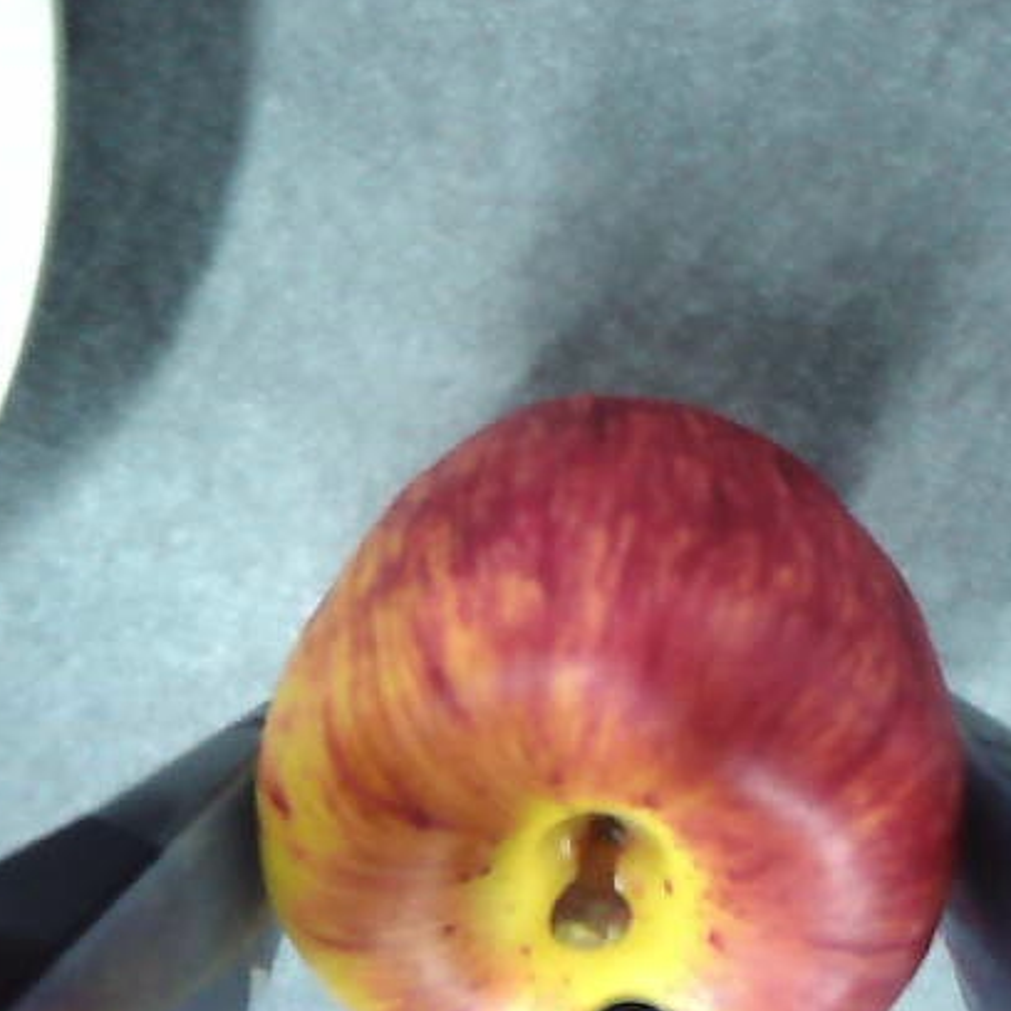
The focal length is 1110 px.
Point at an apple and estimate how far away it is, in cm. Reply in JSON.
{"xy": [613, 732], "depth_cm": 8.7}
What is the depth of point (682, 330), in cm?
14.9
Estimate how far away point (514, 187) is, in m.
0.15
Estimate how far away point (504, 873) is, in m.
0.10
